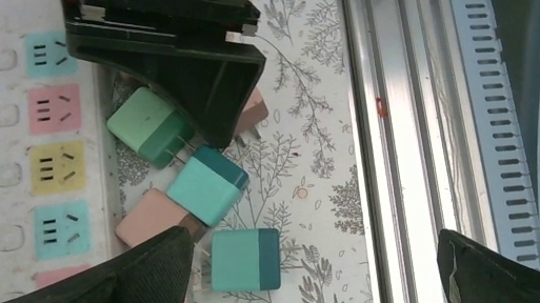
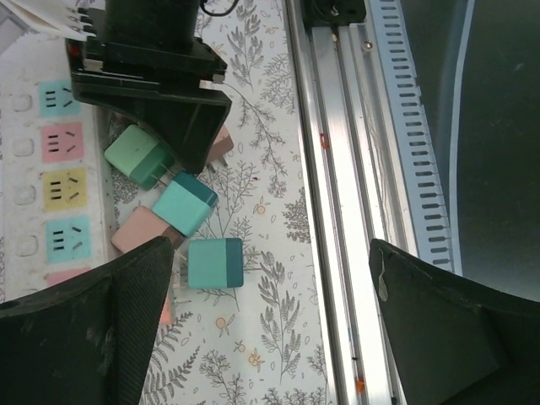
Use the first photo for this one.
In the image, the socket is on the left.
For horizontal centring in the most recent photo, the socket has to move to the right.
